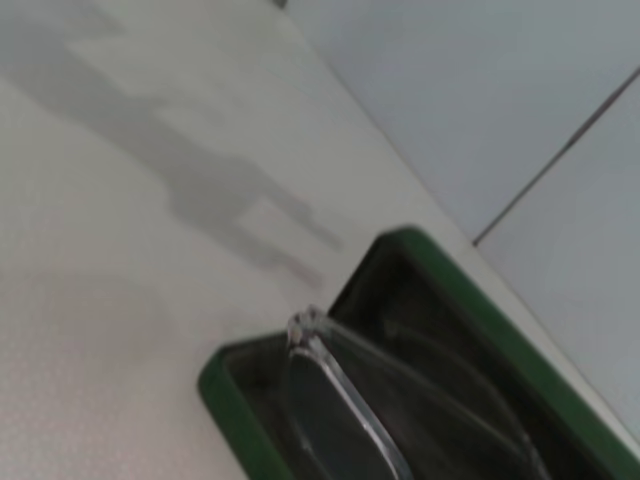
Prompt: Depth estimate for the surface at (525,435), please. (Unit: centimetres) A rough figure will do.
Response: around 20cm

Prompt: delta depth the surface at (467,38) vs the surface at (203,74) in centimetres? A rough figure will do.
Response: around 8cm

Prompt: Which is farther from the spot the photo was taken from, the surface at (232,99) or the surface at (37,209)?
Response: the surface at (232,99)

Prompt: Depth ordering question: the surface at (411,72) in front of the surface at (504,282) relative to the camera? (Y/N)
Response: N

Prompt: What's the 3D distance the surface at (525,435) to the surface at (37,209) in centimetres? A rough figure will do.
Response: around 20cm

